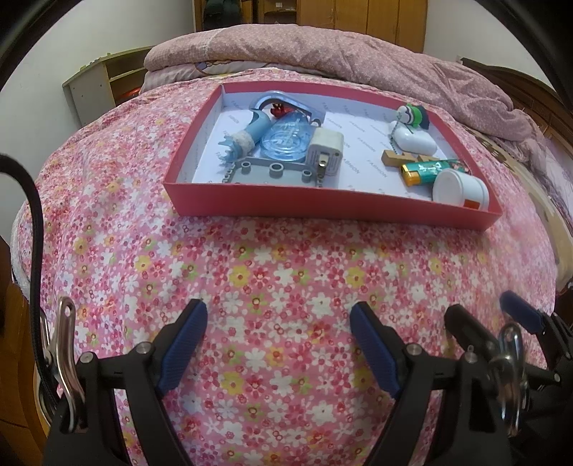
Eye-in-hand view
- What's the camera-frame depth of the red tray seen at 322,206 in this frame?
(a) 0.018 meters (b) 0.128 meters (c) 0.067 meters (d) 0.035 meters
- b
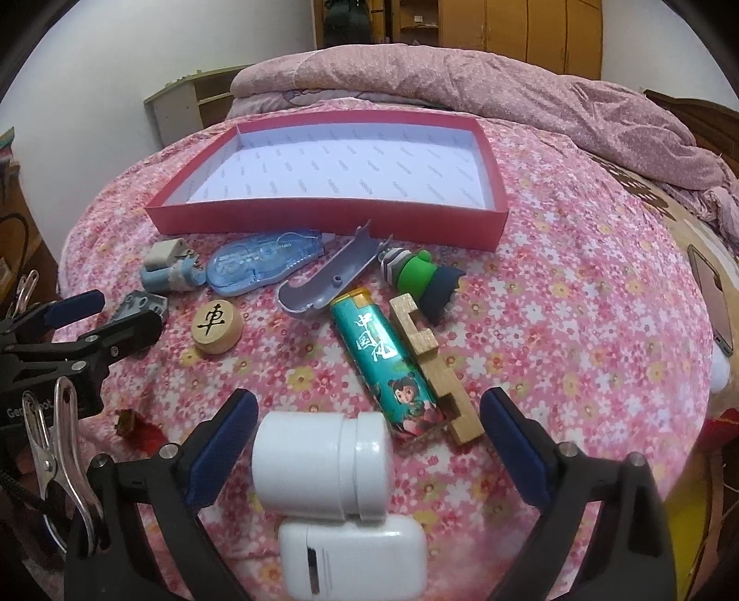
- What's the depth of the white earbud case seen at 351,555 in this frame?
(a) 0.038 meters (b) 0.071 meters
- b
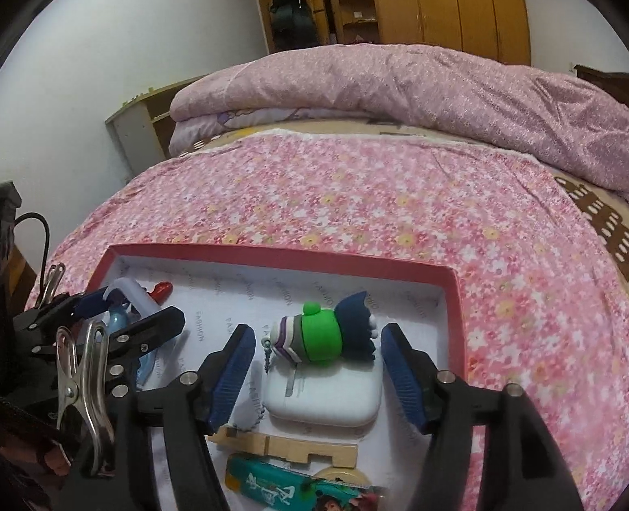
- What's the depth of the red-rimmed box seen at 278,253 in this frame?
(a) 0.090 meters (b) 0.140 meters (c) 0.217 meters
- b
